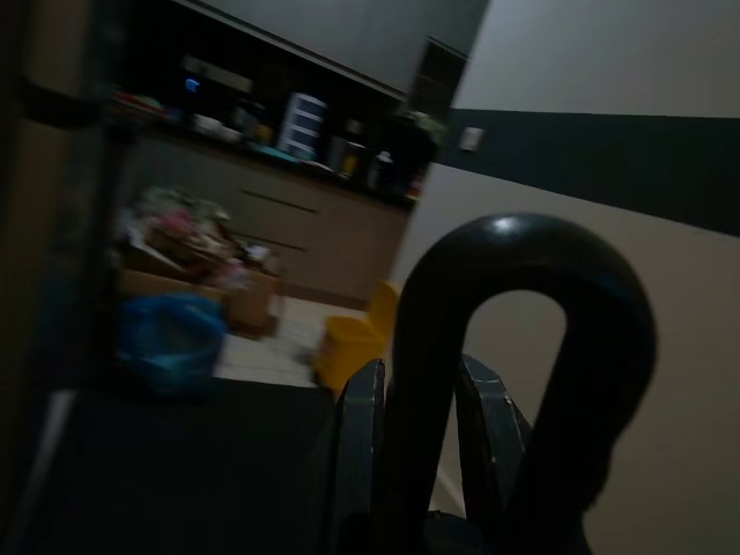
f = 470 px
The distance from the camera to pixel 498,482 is 7.3 cm.
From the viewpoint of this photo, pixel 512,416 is 8.5 cm away.
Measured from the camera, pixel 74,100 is 60.2 cm away.
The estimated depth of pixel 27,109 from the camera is 58.0 cm.
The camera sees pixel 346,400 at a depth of 8.9 cm.
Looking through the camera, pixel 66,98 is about 59.6 cm away.
